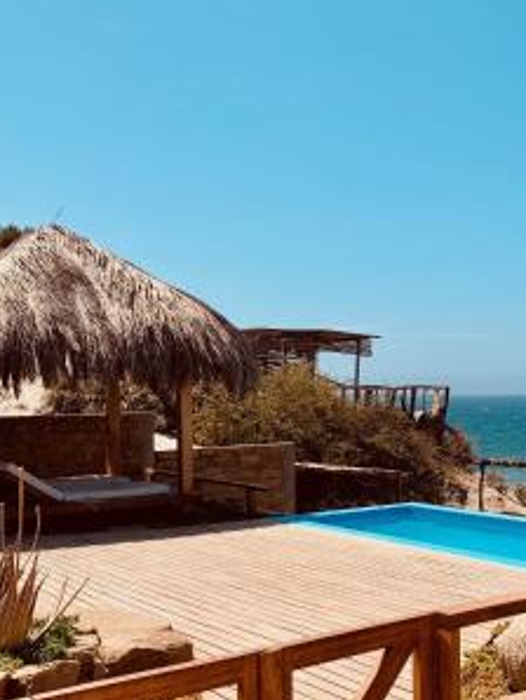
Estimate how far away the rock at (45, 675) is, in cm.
389.6
